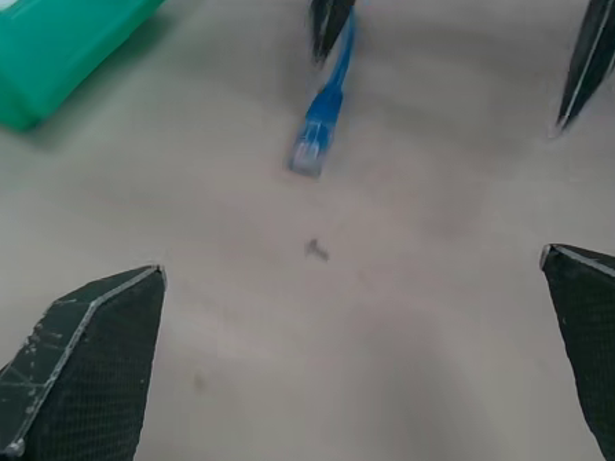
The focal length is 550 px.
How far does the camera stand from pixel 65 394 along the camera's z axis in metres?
0.062

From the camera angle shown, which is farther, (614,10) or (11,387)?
(614,10)

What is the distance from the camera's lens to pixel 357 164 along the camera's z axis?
0.180m

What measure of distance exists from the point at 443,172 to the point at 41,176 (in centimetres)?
13.0

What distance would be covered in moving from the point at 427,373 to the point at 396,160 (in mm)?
78

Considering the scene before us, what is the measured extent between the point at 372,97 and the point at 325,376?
11.3 cm

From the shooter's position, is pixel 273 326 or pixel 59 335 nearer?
pixel 59 335

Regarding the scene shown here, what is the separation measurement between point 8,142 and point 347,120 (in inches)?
4.57

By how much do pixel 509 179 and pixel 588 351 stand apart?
0.100 meters

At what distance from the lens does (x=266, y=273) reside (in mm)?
151

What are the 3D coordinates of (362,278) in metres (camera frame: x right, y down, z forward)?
(0.015, 0.013, 0.151)

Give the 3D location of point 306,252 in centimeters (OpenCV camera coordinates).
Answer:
(0.0, 0.6, 15.6)

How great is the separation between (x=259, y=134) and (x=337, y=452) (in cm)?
11.2

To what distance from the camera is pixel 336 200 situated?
170 millimetres

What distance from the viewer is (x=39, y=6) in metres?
0.170

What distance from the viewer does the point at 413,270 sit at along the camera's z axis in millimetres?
152

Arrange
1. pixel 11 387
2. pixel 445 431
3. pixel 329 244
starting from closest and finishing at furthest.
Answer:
pixel 11 387
pixel 445 431
pixel 329 244

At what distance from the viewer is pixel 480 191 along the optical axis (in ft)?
0.568

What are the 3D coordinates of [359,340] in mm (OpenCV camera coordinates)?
(13, 28, 137)

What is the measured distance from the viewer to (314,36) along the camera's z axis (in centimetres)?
17.6

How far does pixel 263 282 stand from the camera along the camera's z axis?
149 millimetres

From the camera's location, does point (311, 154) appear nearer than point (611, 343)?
No

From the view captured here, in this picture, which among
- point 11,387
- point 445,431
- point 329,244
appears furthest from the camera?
point 329,244
